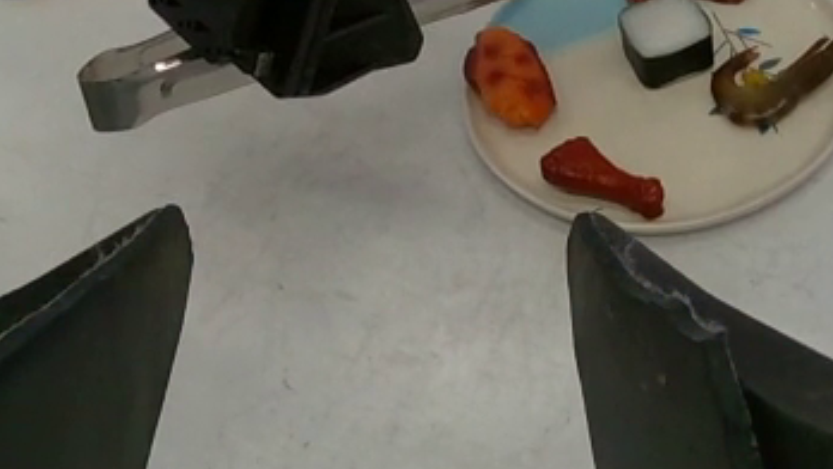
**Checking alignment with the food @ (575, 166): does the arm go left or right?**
Right, judging by the image.

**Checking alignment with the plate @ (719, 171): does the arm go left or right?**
Right, judging by the image.

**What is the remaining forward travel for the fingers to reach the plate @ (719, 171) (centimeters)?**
Still 19.6 centimeters.

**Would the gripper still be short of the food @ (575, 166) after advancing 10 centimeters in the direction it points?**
yes

